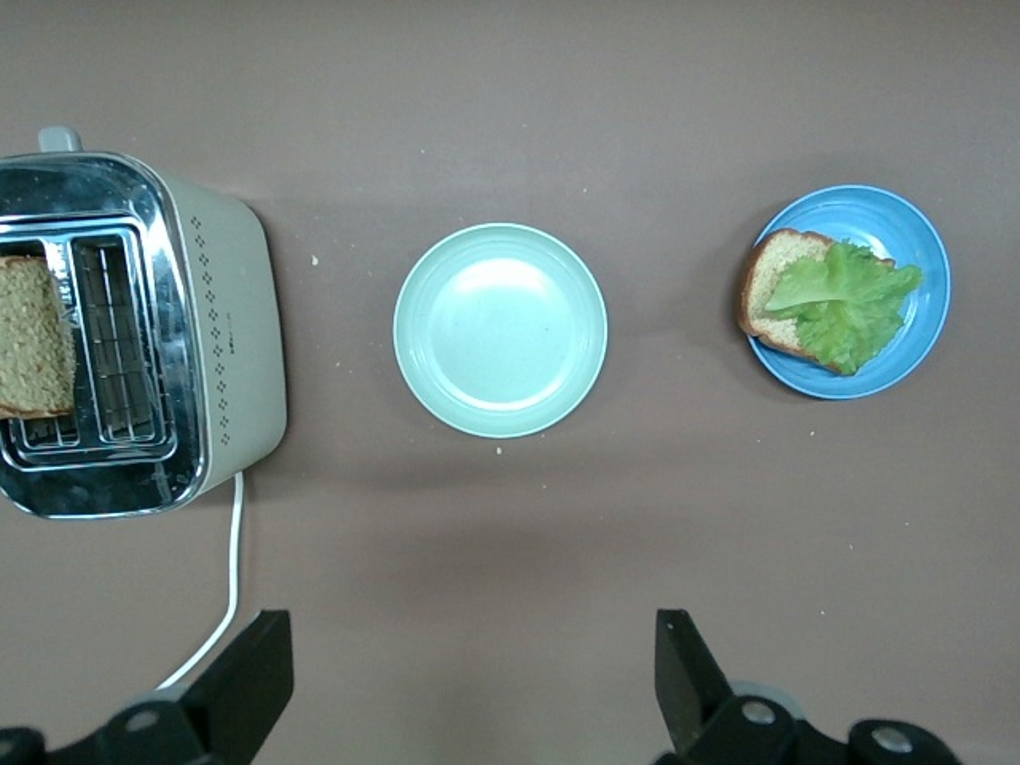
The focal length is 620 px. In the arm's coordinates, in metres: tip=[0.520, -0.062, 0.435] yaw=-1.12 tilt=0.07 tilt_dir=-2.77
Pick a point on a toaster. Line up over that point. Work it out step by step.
Toaster: pixel (156, 258)
Spot straight below the gripper: (506, 383)
Error right in the image ≈ -0.226 m
Error up in the image ≈ 0.113 m
Image right, in the arm's axes = (cos(yaw), sin(yaw)) = (cos(-1.12), sin(-1.12)) = (0.436, -0.900)
Image up, in the arm's axes = (-sin(yaw), cos(yaw)) = (0.900, 0.436)
Move = error right · image right + error up · image up = -0.226 · (0.436, -0.900) + 0.113 · (0.900, 0.436) = (0.003, 0.253) m
Target = tip + move = (0.520, -0.062) + (0.003, 0.253) = (0.523, 0.191) m
Distance to move = √(0.003² + 0.253²) = 0.253 m
Already lined up (within 0.02 m)? 0.253 ≥ 0.02, so no
